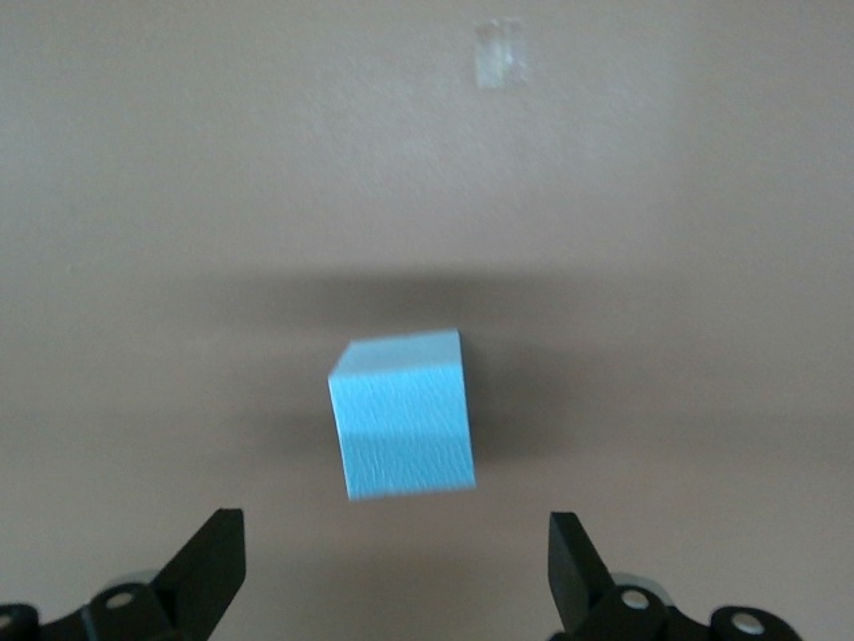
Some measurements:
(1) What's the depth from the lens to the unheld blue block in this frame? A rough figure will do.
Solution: 23 centimeters.
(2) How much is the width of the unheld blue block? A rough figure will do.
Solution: 6 centimeters.
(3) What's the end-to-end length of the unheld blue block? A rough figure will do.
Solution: 8 centimeters.
